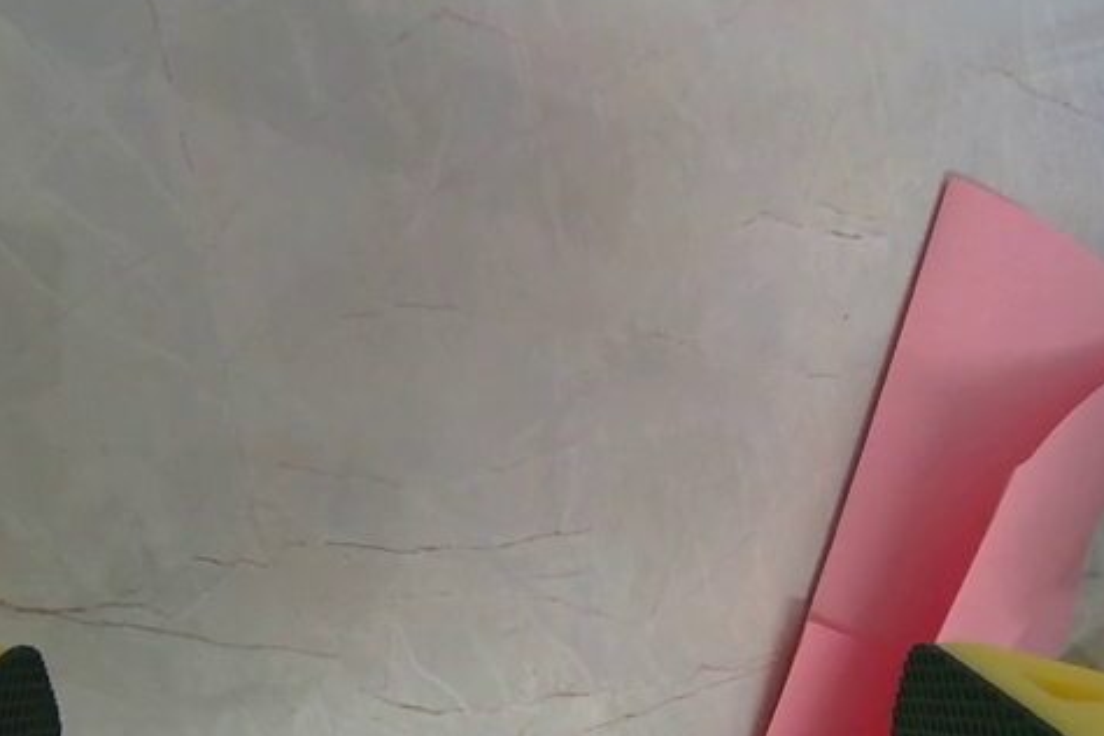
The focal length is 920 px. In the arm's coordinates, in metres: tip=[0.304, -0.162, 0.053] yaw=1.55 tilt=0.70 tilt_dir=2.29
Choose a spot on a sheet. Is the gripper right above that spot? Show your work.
Sheet: at (1002, 485)
Spot straight below the gripper: (327, 608)
Gap right in the image ≈ 0.159 m
Gap up in the image ≈ 0.002 m
Image right, in the arm's axes = (cos(yaw), sin(yaw)) = (cos(1.55), sin(1.55)) = (0.021, 1.000)
Image up, in the arm's axes = (-sin(yaw), cos(yaw)) = (-1.000, 0.021)
Move = gap right × image right + gap up × image up = 0.159 × (0.021, 1.000) + 0.002 × (-1.000, 0.021) = (0.001, 0.159) m
Goal = tip + move = (0.304, -0.162) + (0.001, 0.159) = (0.305, -0.003) m
Length of the move = √(0.001² + 0.159²) = 0.159 m
Lined up (within 0.02 m)? 0.159 ≥ 0.02, so no
